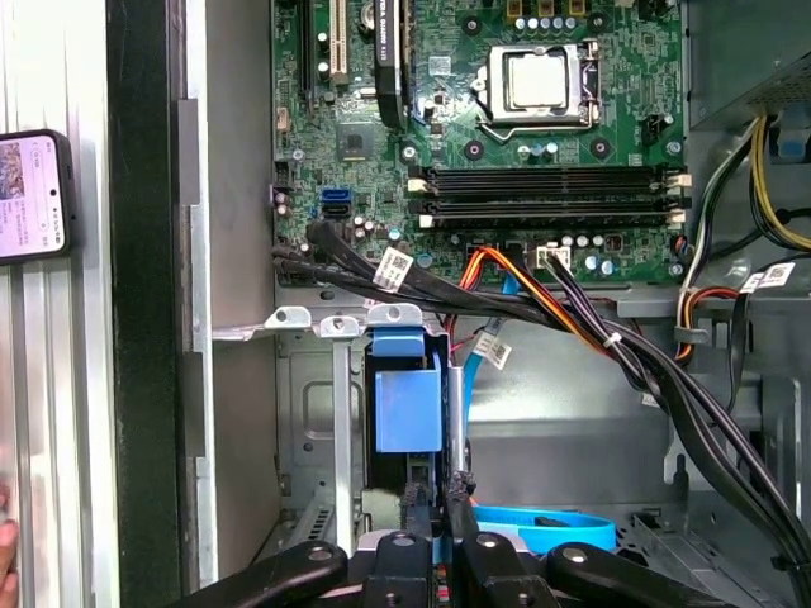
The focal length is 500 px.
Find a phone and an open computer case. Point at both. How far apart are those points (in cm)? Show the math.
Phone: at (32, 196), depth ≈ 31.2 cm
Open computer case: at (240, 380), depth ≈ 24.8 cm
Gap in the image plane ≈ 18.6 cm
Depth gap = 31.2 − 24.8 = 6.4 cm
Total distance = √(gap in the image plane² + depth gap²) = √(18.6² + 6.4²) = 19.7 cm
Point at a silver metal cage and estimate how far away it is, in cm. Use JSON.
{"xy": [344, 418], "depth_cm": 16.5}
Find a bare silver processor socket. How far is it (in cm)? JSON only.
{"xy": [534, 79], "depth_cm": 29.4}
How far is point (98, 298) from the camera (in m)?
0.32
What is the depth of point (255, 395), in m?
0.27
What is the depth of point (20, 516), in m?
0.33
